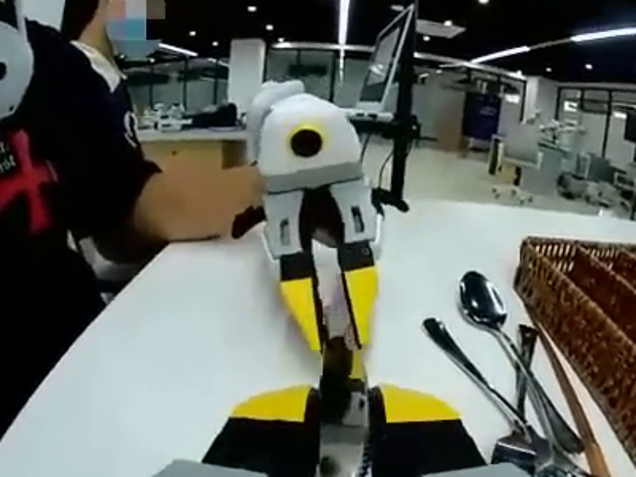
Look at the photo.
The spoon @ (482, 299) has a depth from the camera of 0.26 meters.
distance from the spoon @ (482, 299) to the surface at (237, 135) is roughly 1.80 meters
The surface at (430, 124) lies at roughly 5.46 meters from the camera.
